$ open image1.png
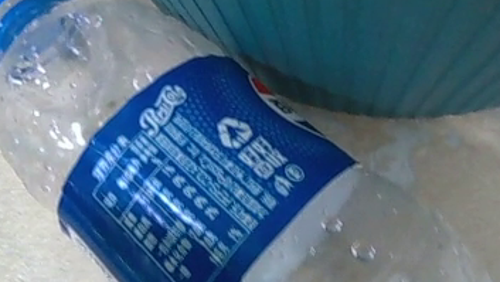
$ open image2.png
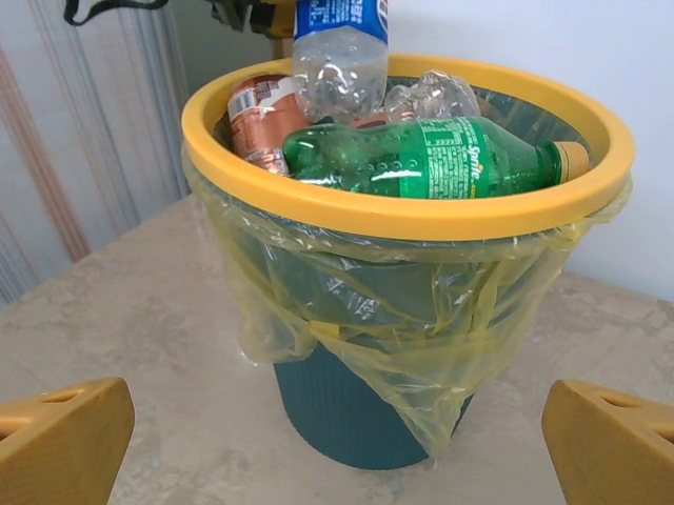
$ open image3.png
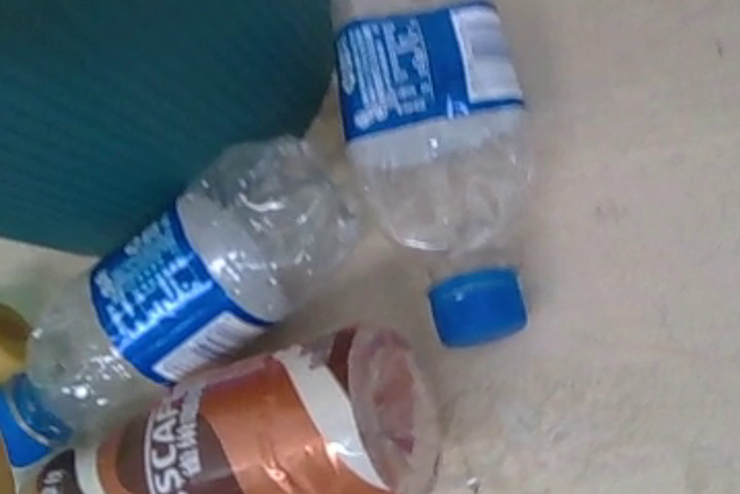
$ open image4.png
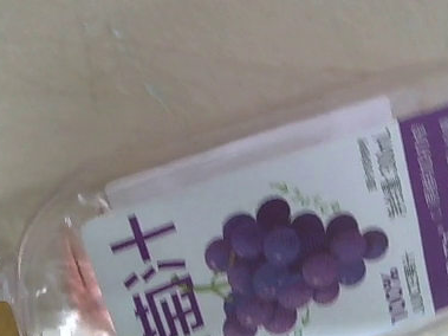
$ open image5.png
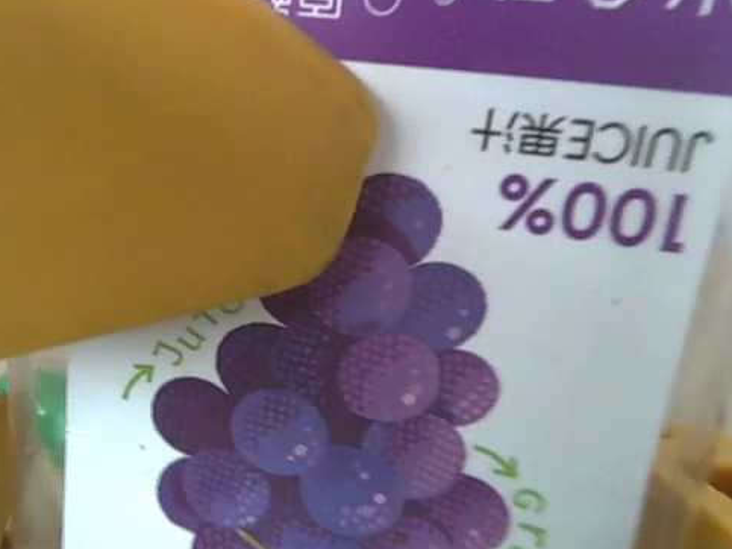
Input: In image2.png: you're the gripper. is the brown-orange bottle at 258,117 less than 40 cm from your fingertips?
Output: Yes
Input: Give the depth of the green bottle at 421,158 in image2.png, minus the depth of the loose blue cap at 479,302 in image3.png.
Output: -6.0 cm
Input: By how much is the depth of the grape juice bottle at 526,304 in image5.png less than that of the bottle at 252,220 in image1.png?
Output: 4.2 cm
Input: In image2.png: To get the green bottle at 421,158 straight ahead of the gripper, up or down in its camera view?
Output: Up
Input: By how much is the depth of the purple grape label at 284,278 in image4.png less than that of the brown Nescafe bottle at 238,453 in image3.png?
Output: 12.3 cm
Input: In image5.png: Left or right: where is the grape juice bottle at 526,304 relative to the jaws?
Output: Right
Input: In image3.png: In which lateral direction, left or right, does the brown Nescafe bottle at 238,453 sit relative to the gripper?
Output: Left
